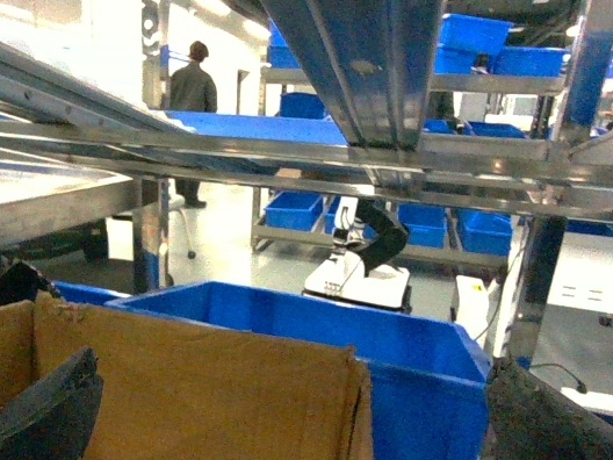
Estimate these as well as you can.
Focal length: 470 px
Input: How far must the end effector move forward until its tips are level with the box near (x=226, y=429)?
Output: Approx. 202 millimeters.
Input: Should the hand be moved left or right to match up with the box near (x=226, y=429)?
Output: Left.
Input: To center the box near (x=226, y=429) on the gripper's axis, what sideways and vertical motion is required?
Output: 32 millimeters to the left and 265 millimeters down.
